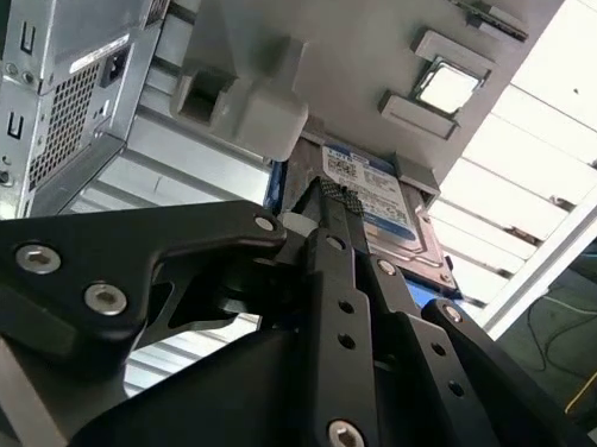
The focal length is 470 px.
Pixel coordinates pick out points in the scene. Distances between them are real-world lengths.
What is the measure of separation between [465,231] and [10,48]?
1.153ft

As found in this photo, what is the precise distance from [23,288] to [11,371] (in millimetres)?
13

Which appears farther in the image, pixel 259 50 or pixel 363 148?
pixel 363 148

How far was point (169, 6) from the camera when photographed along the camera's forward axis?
322 millimetres

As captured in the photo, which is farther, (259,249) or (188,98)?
(188,98)

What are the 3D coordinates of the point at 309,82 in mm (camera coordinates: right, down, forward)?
(8, -101, 342)

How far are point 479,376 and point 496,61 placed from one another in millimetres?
284

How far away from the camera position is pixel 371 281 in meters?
0.118

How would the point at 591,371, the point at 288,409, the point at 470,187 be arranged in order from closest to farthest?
1. the point at 288,409
2. the point at 470,187
3. the point at 591,371

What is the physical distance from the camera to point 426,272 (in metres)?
0.246

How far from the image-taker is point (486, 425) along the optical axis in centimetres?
7.7

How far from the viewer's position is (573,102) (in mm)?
349

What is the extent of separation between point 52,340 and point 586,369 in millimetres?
1942

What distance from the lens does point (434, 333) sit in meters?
0.098

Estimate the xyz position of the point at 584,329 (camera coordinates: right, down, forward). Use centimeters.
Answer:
(94.4, 35.1, 153.4)

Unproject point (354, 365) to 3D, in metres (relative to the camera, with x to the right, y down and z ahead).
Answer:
(0.009, 0.024, 0.078)

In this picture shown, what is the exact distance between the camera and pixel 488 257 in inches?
16.63

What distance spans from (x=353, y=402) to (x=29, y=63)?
0.179 metres

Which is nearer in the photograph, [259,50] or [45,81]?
[45,81]

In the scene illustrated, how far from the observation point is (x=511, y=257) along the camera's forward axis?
42.1 centimetres

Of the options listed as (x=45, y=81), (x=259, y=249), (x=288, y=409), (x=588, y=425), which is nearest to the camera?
(x=288, y=409)

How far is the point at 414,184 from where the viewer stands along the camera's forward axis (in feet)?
1.116
